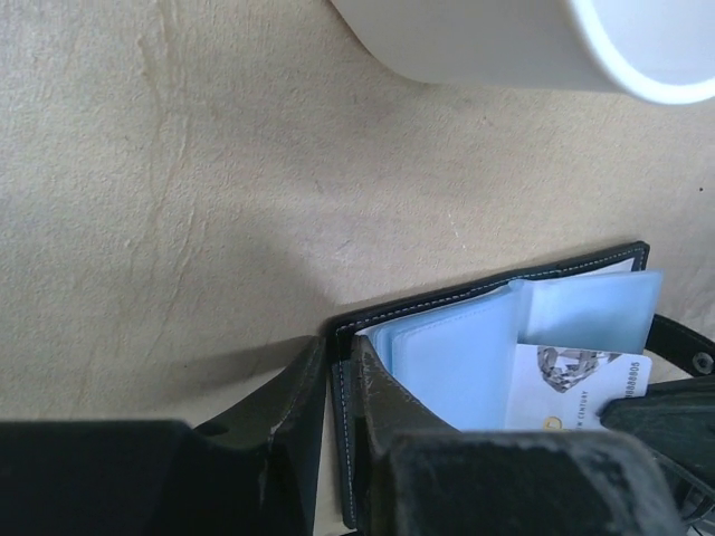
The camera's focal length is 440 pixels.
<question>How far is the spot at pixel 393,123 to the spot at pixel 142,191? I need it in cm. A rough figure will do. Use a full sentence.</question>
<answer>Measured point to point, the spot at pixel 393,123 and the spot at pixel 142,191 are 7 centimeters apart.</answer>
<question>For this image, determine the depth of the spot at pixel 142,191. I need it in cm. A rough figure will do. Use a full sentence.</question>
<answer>Seen from the camera, the spot at pixel 142,191 lies at a depth of 11 centimeters.</answer>
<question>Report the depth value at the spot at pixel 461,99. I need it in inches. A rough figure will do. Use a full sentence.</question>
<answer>The spot at pixel 461,99 lies at roughly 5 inches from the camera.</answer>
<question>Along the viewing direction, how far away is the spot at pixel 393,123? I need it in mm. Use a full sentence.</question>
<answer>Measured from the camera, the spot at pixel 393,123 is 133 millimeters away.</answer>
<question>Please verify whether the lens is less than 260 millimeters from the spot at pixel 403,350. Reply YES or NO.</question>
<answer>YES</answer>
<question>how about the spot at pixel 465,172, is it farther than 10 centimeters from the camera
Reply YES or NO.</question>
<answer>YES</answer>
